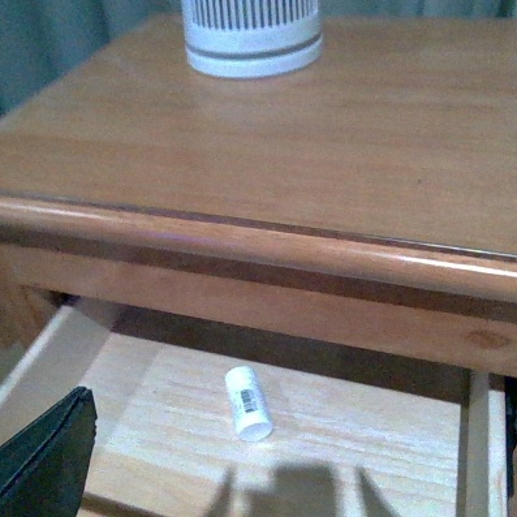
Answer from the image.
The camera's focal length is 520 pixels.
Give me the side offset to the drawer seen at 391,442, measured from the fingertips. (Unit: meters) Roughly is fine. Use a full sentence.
The side-to-side move that centers the gripper on the drawer seen at 391,442 is 0.09m right.
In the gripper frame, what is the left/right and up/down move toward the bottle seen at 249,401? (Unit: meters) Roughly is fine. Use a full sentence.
To center the bottle seen at 249,401 on the tool axis, the gripper moves 0.02m left and 0.21m down.
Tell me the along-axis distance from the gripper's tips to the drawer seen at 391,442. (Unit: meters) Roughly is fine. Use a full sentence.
Along the gripper's pointing direction, the drawer seen at 391,442 lies ahead of the fingertips by 0.22m.
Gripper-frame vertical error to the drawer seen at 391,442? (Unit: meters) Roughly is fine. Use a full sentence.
The up/down move of the end effector in its own frame that lines it up with the drawer seen at 391,442 is 0.24m down.
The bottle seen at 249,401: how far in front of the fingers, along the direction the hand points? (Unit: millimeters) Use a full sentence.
Along where the gripper points, the separation between its tips and the bottle seen at 249,401 is 238mm.
